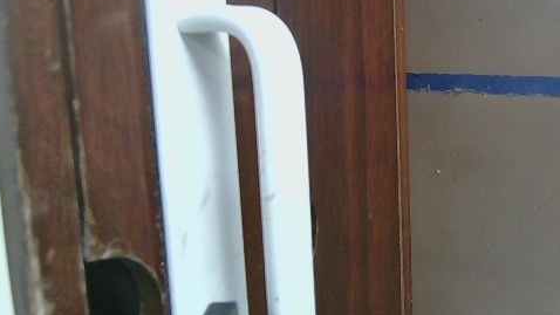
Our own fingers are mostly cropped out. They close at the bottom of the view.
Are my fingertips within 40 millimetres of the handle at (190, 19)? Nope.
